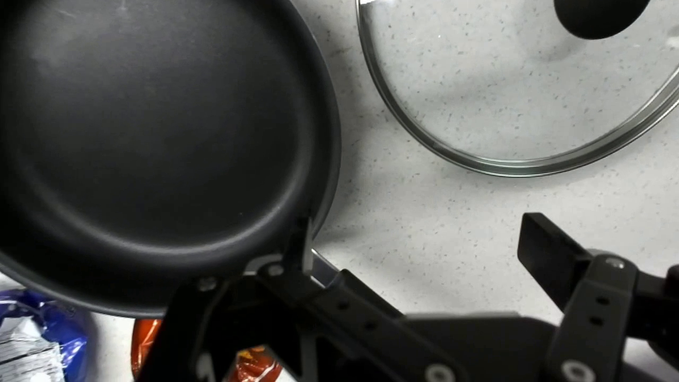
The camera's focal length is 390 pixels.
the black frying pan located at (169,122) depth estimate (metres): 0.30
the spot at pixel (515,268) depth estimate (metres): 0.38
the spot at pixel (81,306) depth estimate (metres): 0.29
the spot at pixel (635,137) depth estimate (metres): 0.32
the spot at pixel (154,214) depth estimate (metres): 0.33
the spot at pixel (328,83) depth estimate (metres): 0.24
